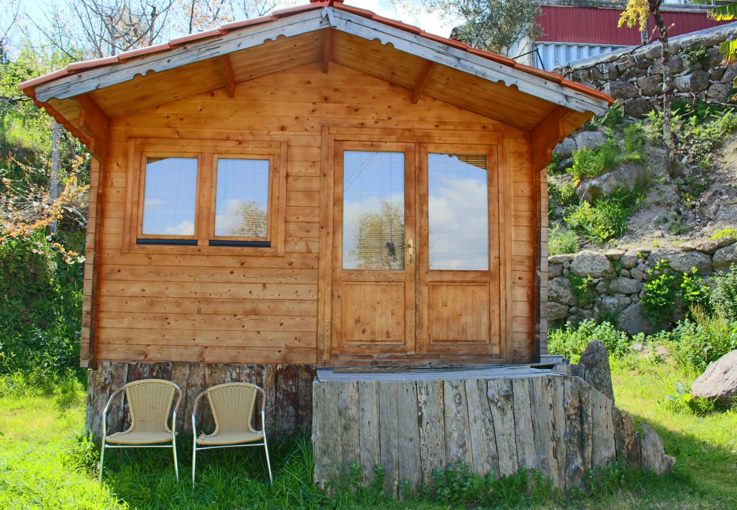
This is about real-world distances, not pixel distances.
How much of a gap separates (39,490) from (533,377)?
4144 millimetres

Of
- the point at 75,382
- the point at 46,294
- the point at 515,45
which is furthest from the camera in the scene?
the point at 515,45

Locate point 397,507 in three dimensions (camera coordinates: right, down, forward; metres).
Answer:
(0.22, 1.90, 4.20)

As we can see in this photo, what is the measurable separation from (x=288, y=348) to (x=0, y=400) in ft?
17.9

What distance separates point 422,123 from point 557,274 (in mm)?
5869

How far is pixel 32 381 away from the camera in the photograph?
8.96 metres

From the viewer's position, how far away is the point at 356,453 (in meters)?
4.43

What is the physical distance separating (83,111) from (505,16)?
1501cm

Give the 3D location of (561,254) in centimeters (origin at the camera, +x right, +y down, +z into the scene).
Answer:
(374, -2, 1083)

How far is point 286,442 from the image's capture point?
5.40 meters

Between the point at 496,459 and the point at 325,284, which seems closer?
the point at 496,459

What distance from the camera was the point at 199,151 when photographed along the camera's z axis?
570 centimetres

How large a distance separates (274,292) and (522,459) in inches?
108

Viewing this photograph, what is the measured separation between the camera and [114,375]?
5.46 meters

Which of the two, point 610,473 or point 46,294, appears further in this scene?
point 46,294

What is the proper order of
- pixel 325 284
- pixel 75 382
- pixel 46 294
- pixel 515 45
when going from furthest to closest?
pixel 515 45
pixel 46 294
pixel 75 382
pixel 325 284

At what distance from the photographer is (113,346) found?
549 centimetres

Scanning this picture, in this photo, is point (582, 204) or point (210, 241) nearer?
point (210, 241)

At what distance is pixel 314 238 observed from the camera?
5.62 meters

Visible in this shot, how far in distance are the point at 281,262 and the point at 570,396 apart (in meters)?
2.93

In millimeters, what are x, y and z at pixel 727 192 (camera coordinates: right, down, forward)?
(7133, -1244, 11086)

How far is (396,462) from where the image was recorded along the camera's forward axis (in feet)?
14.6

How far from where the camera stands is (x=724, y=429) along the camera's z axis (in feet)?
19.8
